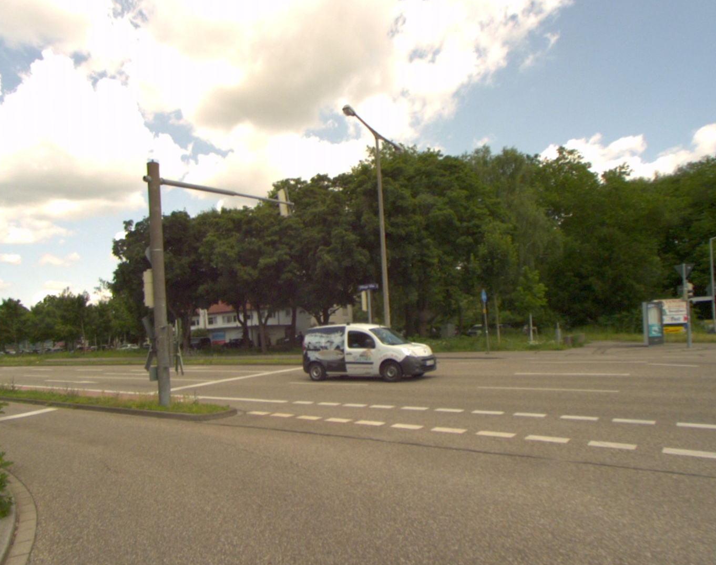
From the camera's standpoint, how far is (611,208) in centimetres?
5424

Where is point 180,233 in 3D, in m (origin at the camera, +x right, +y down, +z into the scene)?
(-15.49, -4.21, 40.31)

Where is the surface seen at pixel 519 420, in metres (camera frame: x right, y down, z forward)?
(2.64, 2.34, 8.18)

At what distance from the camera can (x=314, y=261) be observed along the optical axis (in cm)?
3601

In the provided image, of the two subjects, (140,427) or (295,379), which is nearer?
(140,427)

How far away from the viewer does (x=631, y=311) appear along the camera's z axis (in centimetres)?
4230

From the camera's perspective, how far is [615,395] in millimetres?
10279

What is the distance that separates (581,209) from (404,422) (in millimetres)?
55404

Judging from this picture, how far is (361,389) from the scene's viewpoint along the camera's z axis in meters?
13.1

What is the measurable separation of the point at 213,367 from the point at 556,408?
1910cm

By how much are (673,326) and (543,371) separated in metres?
25.9

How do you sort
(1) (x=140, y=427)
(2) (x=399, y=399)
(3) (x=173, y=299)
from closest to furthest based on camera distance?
(1) (x=140, y=427)
(2) (x=399, y=399)
(3) (x=173, y=299)

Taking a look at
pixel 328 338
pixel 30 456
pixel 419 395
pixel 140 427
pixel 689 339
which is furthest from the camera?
pixel 689 339

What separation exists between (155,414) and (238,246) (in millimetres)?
27528

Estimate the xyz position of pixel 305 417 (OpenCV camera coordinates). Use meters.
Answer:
(-1.13, 2.75, 9.44)

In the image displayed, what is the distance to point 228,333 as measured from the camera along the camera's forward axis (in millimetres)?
70733

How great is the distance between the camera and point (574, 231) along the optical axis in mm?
56595

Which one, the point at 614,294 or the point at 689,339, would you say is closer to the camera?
the point at 689,339

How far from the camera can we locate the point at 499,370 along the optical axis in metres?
15.9

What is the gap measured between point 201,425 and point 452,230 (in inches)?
1115

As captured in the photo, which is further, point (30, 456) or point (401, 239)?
point (401, 239)

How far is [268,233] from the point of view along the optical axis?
1427 inches

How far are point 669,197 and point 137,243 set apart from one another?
160 ft
